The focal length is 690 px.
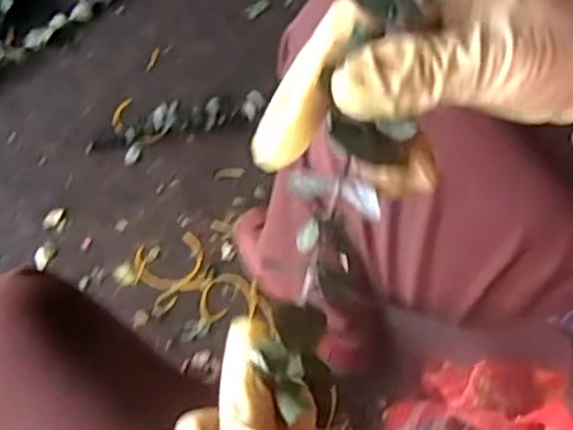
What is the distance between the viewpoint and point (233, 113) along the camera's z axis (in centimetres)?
87.8

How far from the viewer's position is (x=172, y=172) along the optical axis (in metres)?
0.866

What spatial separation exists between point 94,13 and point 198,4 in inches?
5.81

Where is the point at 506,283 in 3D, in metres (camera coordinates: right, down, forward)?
(0.130, 0.040, 0.405)

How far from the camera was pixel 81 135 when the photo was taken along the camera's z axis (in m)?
0.872

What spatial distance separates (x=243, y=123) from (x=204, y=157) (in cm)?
6.6

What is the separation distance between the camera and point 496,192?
0.416 meters

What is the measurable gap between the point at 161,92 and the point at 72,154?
5.84 inches

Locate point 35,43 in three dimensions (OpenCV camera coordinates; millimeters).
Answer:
(-338, -229, 934)

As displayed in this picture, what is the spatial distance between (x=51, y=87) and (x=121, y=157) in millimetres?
142

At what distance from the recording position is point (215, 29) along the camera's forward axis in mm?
1006

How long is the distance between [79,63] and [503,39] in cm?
79.5

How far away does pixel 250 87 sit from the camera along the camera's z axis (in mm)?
923

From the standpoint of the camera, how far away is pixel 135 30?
970 millimetres

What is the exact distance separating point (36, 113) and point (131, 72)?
5.36 inches

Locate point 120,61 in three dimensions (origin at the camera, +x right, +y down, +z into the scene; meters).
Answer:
(-0.224, -0.207, 0.936)

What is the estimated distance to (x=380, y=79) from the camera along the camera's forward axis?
217 millimetres

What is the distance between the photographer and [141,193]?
2.814 ft
